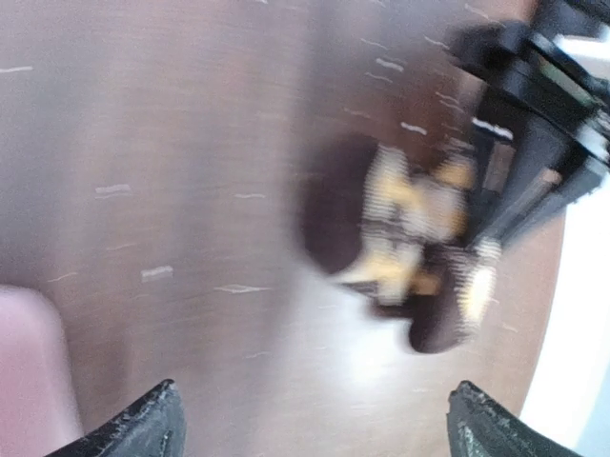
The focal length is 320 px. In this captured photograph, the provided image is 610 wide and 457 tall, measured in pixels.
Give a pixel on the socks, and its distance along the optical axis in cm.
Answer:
[410, 248], 16.2 cm

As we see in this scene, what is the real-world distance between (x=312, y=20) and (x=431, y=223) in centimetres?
13.4

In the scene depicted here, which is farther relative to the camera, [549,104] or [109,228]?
[109,228]

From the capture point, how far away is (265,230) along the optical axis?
158 millimetres

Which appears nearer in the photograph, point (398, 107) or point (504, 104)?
point (504, 104)

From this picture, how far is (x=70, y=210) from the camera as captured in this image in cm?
13.5

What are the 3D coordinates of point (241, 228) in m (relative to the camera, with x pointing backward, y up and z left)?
(-0.155, 0.004, 0.035)

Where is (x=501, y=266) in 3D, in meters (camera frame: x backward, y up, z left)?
(-0.191, -0.019, -0.127)

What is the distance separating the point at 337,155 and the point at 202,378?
13.9cm

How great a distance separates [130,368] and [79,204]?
0.092m

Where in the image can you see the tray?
(29, 371)

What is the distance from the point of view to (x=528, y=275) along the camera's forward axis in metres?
0.197

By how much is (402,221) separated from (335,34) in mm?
114

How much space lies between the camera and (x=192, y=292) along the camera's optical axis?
15.1 cm

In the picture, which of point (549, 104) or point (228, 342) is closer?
point (549, 104)

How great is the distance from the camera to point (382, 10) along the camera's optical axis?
0.166 meters

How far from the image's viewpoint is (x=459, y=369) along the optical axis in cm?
18.7

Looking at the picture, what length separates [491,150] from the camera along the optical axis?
141 millimetres

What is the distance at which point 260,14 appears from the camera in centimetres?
15.1
